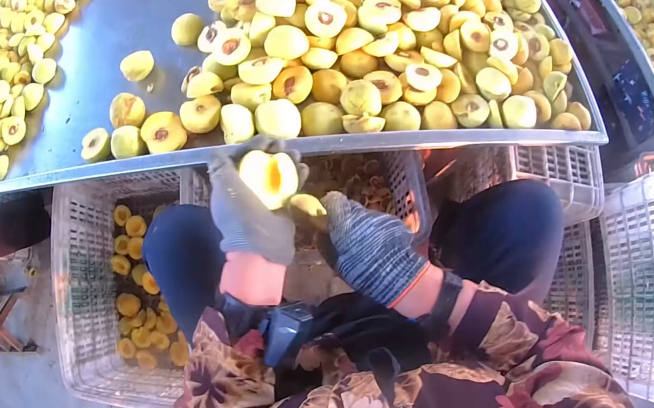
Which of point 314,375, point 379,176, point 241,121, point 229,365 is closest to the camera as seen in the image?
point 229,365

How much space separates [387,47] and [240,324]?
1.385ft

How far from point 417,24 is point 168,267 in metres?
0.519

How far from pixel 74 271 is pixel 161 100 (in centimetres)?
46.6

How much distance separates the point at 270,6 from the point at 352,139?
248 millimetres

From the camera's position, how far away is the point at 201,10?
0.537 metres

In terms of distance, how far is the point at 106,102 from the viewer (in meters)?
0.477

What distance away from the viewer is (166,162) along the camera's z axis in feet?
1.318

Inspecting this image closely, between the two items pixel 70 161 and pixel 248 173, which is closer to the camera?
pixel 248 173

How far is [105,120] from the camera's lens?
1.553 ft

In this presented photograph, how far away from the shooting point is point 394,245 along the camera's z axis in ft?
1.099

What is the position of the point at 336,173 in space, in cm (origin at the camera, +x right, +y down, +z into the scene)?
(2.4, -7.7, 84.0)

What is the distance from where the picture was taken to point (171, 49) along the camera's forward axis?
0.498 metres

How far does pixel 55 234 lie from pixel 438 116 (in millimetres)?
788

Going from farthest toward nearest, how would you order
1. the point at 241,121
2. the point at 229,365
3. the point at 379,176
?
the point at 379,176 > the point at 241,121 > the point at 229,365

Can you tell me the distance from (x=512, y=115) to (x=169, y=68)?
1.898 ft

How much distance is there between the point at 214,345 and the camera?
0.285 metres

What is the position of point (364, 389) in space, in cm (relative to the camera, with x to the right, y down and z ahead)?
(3.5, 15.5, 24.4)

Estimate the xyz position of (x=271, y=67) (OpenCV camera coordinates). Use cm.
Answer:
(-7.6, -19.7, 44.0)

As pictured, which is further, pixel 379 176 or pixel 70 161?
pixel 379 176

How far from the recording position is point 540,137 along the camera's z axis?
1.417 ft

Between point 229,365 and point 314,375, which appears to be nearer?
point 229,365

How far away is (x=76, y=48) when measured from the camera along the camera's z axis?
1.674 ft
